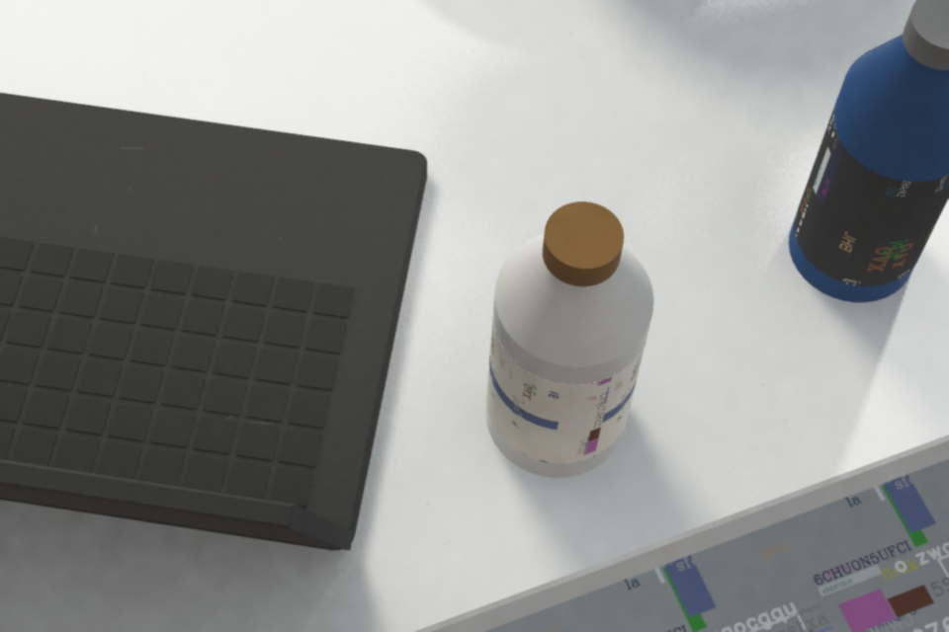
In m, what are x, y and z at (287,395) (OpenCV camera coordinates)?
(-0.083, 0.035, 0.730)

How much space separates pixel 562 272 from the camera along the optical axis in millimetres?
613

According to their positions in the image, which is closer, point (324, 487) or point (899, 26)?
point (324, 487)

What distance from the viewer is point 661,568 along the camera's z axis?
1.39 meters

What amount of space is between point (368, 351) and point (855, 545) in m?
0.78

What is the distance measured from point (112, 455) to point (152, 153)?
162 millimetres

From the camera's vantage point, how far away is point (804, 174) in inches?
32.05

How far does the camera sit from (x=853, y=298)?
2.541 ft

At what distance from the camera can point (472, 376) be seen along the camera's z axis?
0.75 m

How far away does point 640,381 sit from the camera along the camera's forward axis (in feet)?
2.47

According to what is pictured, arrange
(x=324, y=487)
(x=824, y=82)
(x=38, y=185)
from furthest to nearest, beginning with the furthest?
(x=824, y=82)
(x=38, y=185)
(x=324, y=487)

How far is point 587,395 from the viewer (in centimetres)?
66.0

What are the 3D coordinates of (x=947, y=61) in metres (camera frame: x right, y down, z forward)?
(0.186, -0.100, 0.646)

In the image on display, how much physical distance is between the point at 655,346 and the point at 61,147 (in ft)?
0.99

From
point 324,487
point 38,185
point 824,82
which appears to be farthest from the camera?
point 824,82

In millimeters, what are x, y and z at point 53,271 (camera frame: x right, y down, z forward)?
(-194, -21, 758)

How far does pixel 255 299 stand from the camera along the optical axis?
754mm

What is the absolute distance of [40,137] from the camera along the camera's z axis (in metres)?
0.80

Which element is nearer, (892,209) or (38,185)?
(892,209)

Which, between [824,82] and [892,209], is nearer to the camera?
[892,209]

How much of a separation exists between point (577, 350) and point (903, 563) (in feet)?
2.79

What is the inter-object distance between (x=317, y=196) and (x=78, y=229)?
11.3 cm

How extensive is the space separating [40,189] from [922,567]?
2.920 feet
